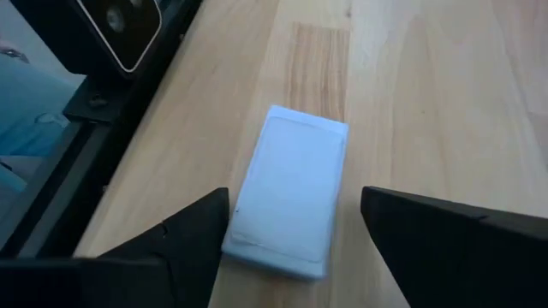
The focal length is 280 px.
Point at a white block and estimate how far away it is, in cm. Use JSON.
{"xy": [280, 226], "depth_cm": 9.1}
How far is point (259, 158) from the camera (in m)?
0.10
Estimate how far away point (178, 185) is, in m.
0.11
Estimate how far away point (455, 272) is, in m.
0.06
